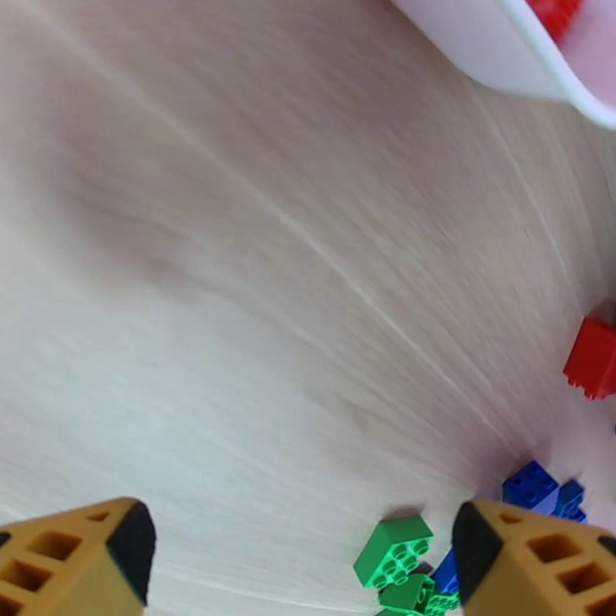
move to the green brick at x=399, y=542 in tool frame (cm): 5.5 right, 12.7 down, 7.1 forward
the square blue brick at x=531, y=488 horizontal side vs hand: right
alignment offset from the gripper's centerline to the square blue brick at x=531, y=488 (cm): 15.9 right, 13.4 down
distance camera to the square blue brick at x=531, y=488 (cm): 24.4
